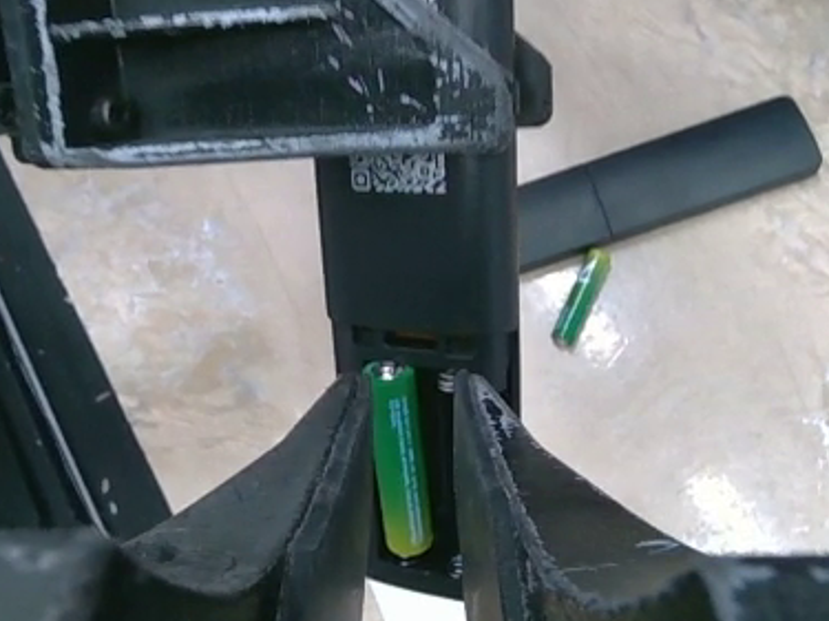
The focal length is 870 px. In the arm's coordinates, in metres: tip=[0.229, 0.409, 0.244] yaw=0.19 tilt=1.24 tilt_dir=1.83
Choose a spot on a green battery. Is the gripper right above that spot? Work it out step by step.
Green battery: at (403, 485)
Going straight down, the gripper lands at: (431, 417)
Gap right in the picture ~ -0.007 m
Gap up in the picture ~ -0.012 m
Picture right, in the arm's axes = (cos(yaw), sin(yaw)) = (cos(0.19), sin(0.19)) = (0.982, 0.189)
Picture up, in the arm's axes = (-sin(yaw), cos(yaw)) = (-0.189, 0.982)
Move = gap right * picture right + gap up * picture up = -0.007 * (0.982, 0.189) + (-0.012) * (-0.189, 0.982) = (-0.005, -0.013) m
Goal = tip + move = (0.229, 0.409) + (-0.005, -0.013) = (0.224, 0.396) m
Distance to move = sqrt((-0.005)**2 + (-0.013)**2) = 0.014 m
Lined up (within 0.02 m)? 0.014 < 0.02, so yes
